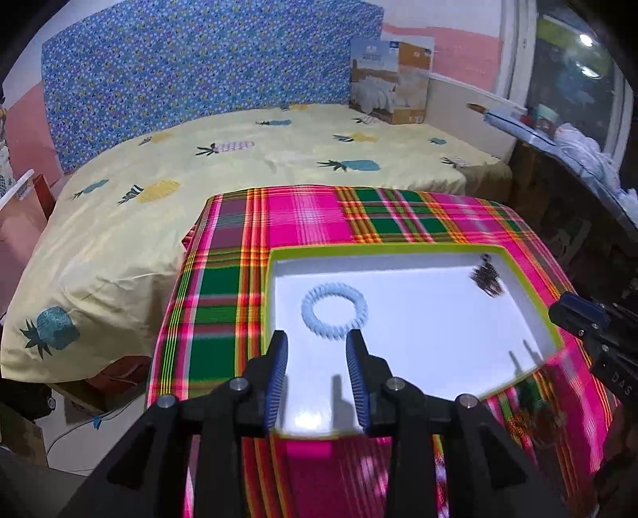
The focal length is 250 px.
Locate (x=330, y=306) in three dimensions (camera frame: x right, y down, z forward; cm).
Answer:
(1.3, 2.8, 20.8)

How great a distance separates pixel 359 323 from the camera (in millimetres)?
196

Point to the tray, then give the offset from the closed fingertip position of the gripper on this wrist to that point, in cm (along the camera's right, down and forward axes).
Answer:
(398,248), offset (8.0, -5.9, 9.5)

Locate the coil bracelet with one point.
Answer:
(333, 316)

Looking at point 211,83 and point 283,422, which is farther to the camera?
point 211,83

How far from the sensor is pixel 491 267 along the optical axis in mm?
226

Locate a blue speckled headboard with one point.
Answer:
[199,71]

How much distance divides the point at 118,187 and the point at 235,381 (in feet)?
2.489

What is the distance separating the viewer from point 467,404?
0.199 feet

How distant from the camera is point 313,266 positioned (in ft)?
0.740

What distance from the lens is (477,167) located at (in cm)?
76.4

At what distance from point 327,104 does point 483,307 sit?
58.87 inches

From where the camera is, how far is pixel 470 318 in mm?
205

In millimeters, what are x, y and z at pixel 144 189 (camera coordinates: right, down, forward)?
(-441, -216, 491)

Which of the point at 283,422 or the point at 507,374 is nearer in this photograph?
the point at 283,422

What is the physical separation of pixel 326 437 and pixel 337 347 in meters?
0.070

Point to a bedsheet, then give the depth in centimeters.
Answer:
(239, 167), 57.1 centimeters

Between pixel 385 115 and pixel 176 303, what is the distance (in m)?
1.402

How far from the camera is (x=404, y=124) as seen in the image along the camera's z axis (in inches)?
45.01

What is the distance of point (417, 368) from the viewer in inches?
6.70

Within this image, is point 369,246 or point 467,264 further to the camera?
point 467,264
